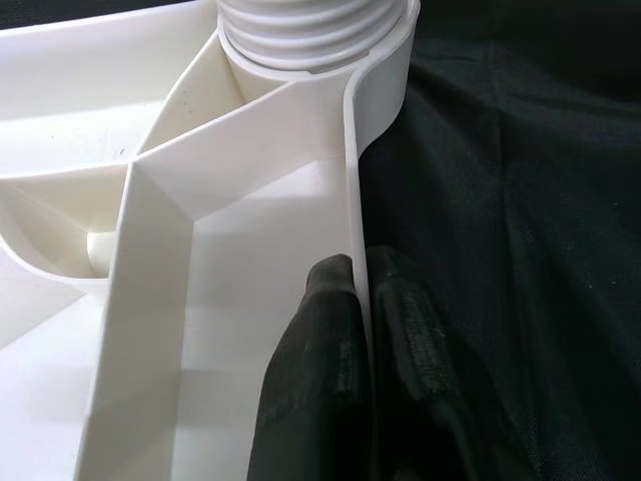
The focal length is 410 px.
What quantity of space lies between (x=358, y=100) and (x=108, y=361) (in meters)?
0.092

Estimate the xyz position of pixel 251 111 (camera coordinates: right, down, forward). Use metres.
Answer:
(-0.021, -0.037, 0.117)

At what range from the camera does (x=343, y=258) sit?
8.2 cm

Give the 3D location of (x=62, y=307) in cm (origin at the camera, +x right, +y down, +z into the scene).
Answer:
(-9.5, 2.4, 14.7)

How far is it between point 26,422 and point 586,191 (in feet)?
0.622

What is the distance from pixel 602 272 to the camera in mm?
112

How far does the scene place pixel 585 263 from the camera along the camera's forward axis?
4.50 inches

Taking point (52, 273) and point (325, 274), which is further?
point (52, 273)

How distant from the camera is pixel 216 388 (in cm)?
11.8

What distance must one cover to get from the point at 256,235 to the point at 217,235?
0.015 meters

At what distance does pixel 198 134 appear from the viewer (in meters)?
0.119

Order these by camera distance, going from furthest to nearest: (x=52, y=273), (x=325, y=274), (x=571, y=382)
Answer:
(x=52, y=273), (x=571, y=382), (x=325, y=274)

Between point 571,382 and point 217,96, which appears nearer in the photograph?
point 571,382

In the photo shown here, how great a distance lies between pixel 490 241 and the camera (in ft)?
0.404

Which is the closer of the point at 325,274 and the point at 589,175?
the point at 325,274

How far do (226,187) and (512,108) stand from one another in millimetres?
105

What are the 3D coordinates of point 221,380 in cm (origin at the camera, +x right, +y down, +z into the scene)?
(-3.0, 4.1, 11.9)

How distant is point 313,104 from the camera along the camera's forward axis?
122 millimetres

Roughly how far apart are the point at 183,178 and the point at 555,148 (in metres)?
0.122

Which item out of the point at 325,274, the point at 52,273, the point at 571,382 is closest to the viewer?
the point at 325,274

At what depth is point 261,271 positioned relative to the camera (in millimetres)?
134

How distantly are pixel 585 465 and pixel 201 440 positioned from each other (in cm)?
9.6

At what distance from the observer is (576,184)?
0.411 ft
